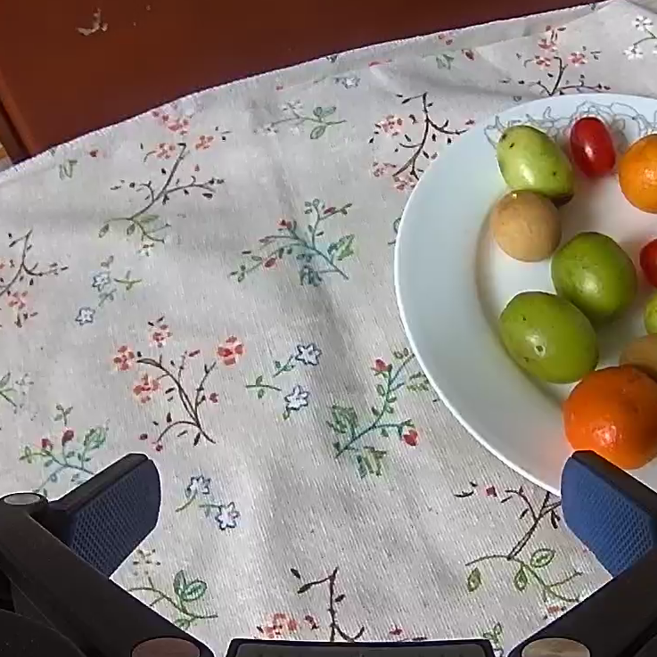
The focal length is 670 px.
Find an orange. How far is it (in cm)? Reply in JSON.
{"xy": [616, 410], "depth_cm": 17.9}
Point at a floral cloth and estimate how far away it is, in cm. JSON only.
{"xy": [175, 285], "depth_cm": 26.7}
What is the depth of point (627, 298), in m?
0.218
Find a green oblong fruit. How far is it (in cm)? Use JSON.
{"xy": [546, 333], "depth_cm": 20.6}
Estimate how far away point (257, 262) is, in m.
0.267
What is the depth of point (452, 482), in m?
0.208
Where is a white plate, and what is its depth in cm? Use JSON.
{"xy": [457, 282], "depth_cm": 24.1}
